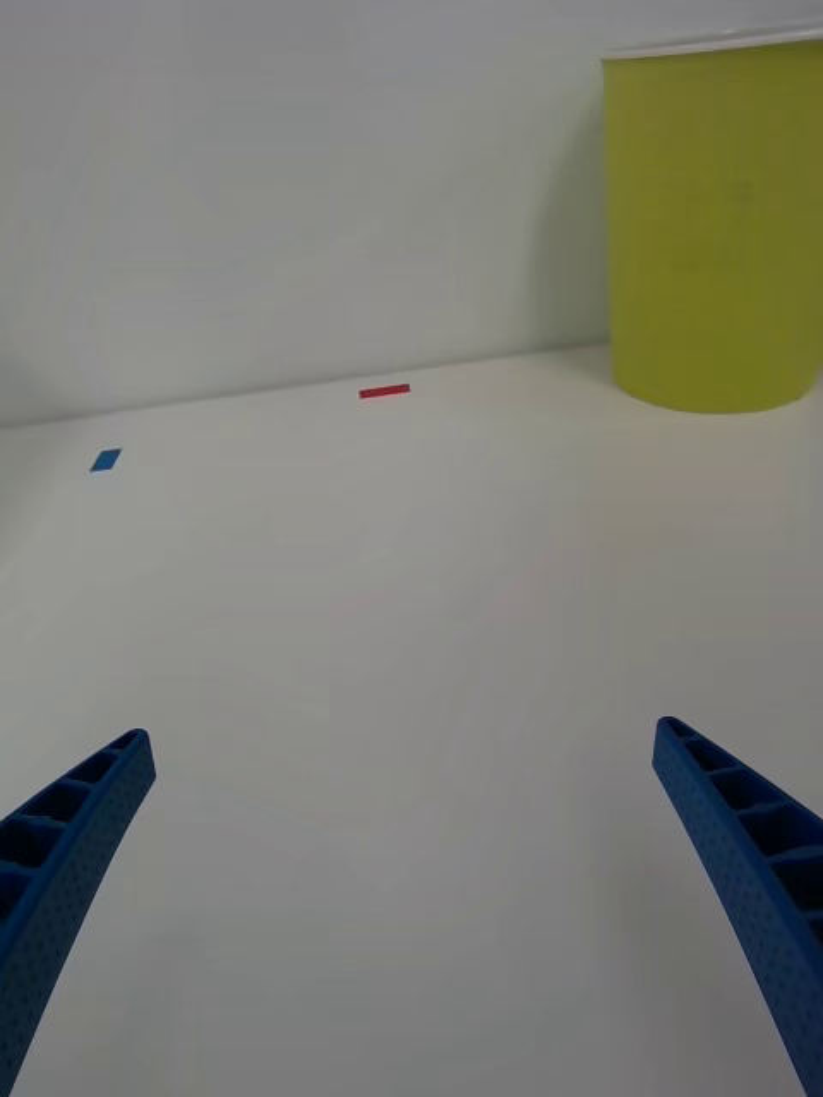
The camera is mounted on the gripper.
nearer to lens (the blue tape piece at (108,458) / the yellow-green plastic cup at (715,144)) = The yellow-green plastic cup
